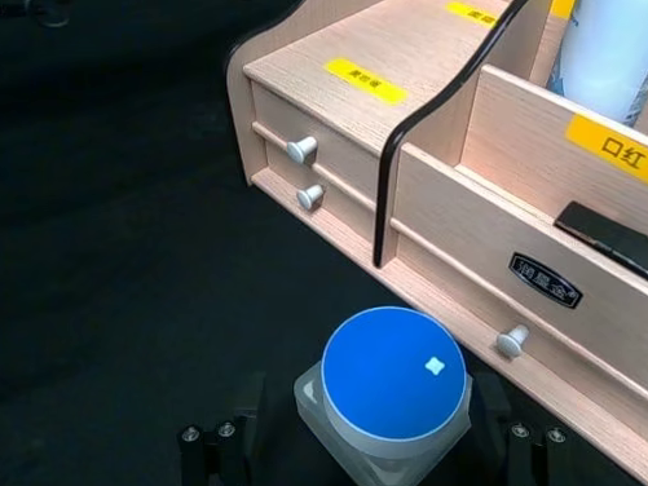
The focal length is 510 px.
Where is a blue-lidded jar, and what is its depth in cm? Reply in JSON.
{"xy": [393, 385], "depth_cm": 18.4}
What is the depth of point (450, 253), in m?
0.237
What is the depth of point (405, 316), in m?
0.203
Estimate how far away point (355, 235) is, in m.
0.294
